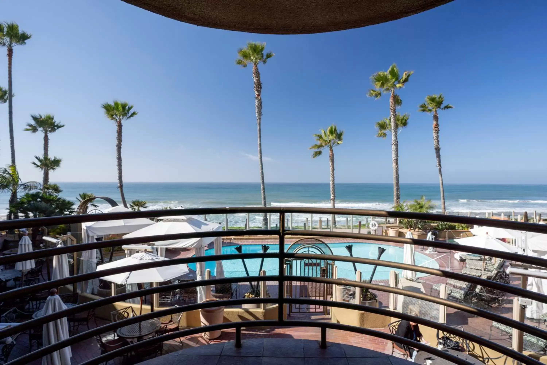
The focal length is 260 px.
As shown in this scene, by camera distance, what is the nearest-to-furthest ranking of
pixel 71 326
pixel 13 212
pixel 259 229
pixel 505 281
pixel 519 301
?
pixel 259 229 < pixel 519 301 < pixel 71 326 < pixel 505 281 < pixel 13 212

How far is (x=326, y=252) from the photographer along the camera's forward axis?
33.0 ft

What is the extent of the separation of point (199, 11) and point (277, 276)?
1.52 metres

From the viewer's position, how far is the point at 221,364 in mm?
1503

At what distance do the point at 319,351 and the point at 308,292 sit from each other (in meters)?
6.34

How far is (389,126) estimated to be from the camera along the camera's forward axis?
22078 mm

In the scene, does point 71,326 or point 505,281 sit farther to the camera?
point 505,281

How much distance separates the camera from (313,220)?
23781 millimetres

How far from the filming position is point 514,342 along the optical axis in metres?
3.59

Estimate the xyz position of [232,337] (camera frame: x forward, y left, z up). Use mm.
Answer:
(5473, 881, -3298)

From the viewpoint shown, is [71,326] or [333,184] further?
[333,184]

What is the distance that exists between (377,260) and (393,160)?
20.4 metres

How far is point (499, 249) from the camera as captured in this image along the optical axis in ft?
26.9

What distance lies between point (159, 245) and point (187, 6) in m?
7.24

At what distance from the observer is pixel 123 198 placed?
19781 millimetres

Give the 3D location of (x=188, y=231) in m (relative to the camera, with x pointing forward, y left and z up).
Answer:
(6.68, 2.23, -1.27)

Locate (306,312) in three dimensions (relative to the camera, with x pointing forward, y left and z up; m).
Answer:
(6.39, -0.82, -3.23)

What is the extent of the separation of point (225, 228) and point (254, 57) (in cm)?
1221

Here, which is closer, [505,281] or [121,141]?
[505,281]

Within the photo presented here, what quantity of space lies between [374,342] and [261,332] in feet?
7.75

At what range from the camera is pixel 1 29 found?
2042 centimetres

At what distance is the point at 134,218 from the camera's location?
108 centimetres

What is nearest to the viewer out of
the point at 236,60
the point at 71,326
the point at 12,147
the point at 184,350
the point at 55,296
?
the point at 184,350
